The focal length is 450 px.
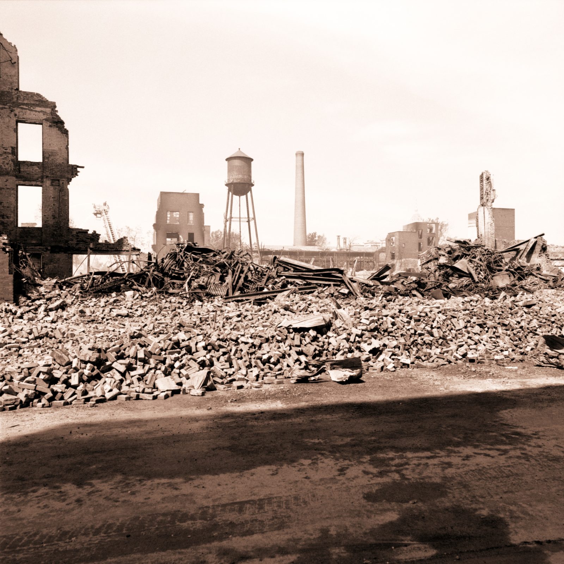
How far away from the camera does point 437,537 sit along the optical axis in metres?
2.95

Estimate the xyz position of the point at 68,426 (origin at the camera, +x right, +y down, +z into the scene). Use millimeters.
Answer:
(-2572, 1746, 5398)

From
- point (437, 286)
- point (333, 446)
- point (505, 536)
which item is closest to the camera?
point (505, 536)

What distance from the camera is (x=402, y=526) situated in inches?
121

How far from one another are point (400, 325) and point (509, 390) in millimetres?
2771

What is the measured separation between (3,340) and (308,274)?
742 cm

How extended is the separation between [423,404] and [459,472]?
224 centimetres

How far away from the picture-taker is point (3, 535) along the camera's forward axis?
10.0ft

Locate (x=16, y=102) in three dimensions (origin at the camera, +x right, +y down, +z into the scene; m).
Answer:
(-12.96, -8.77, 21.80)

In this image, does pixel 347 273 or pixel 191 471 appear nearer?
pixel 191 471

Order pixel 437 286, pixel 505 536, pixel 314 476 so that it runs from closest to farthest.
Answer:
1. pixel 505 536
2. pixel 314 476
3. pixel 437 286

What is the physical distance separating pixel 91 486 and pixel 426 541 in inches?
105

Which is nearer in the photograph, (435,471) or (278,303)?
(435,471)

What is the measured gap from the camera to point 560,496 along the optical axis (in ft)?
11.4

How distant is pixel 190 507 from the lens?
337 centimetres

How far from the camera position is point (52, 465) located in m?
4.23

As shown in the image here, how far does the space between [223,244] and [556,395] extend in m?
28.5

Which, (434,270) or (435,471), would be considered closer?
(435,471)

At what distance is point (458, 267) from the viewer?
1401 centimetres

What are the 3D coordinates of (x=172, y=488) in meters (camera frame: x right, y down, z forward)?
(-0.90, 1.70, 3.68)

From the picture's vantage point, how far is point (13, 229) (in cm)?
2136

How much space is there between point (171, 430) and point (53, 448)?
1211 mm

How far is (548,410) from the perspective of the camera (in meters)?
5.78
